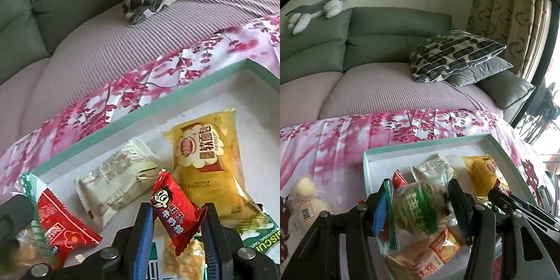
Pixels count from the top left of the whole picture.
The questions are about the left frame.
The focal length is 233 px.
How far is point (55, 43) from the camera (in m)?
0.778
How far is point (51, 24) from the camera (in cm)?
72.9
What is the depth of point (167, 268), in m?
0.131
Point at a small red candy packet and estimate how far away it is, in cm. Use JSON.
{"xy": [174, 215], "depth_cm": 11.1}
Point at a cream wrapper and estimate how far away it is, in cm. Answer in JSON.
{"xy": [118, 180], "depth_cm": 19.8}
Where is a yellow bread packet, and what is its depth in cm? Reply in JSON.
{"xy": [208, 162], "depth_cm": 13.7}
